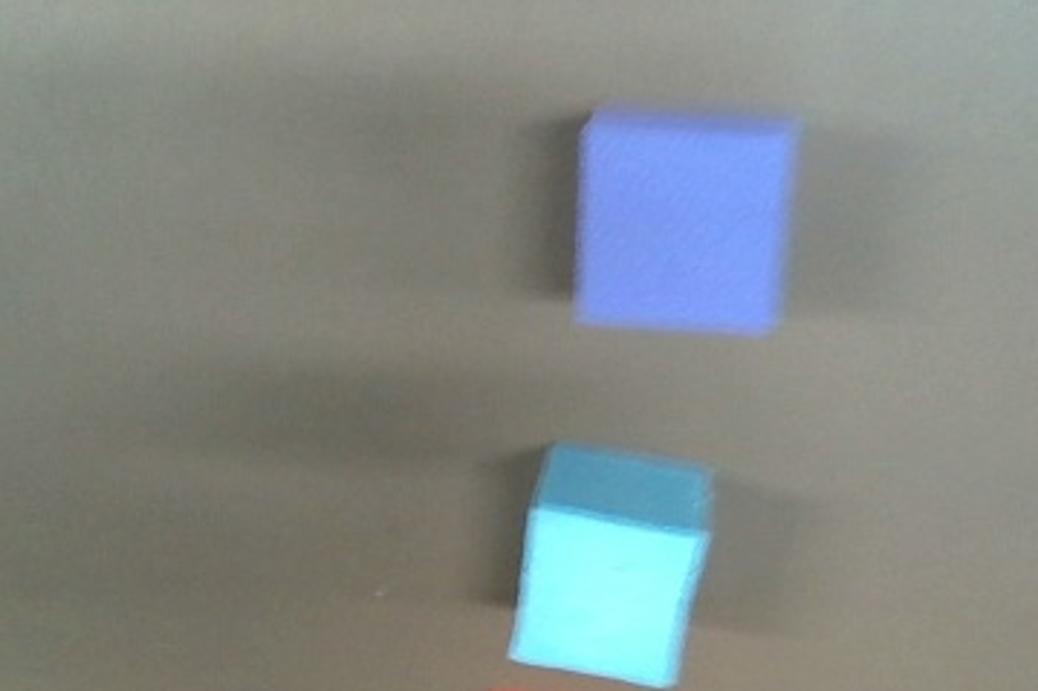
Checking: how far is the blue block near (617, 539) from my camera right now (cm)?
Answer:
~37.3 centimetres.
I'm wondering whether the blue block near (617, 539) is less wide than 2 centimetres. (yes/no)
Answer:
No.
